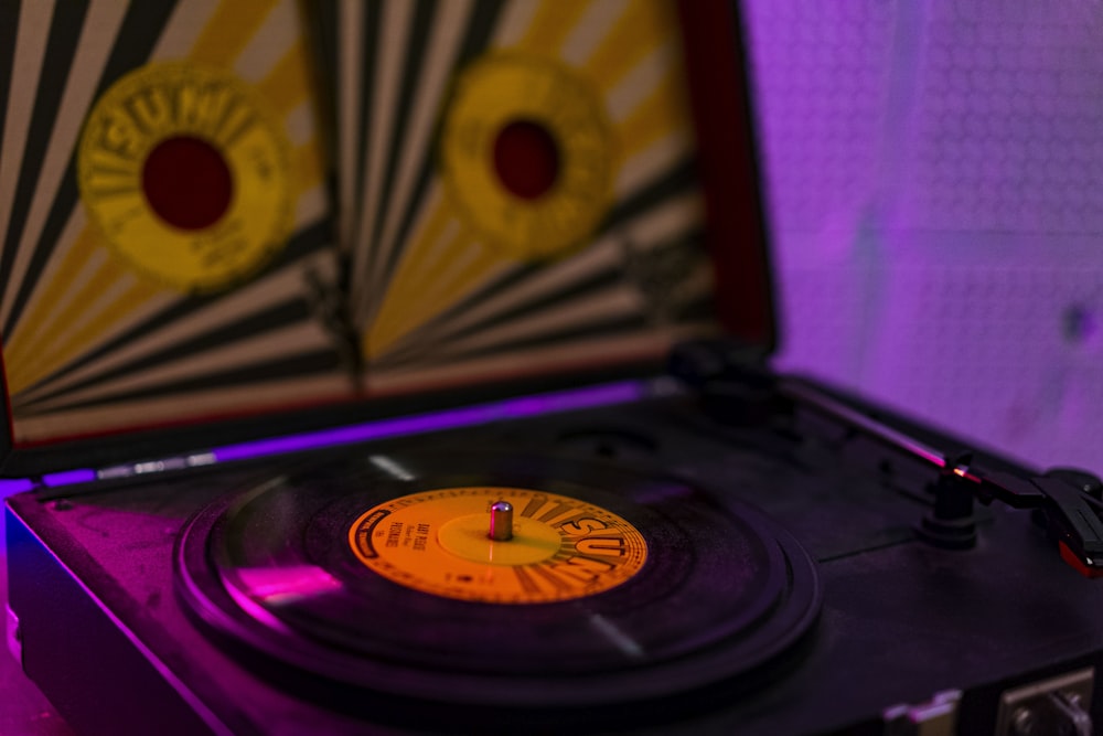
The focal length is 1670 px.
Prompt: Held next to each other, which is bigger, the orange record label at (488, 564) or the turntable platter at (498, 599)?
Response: The turntable platter, at its longest.

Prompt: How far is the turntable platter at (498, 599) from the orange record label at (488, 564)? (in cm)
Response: Estimated: 2.9 cm.

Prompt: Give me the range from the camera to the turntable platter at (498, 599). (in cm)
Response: The turntable platter at (498, 599) sits about 45.8 cm away.

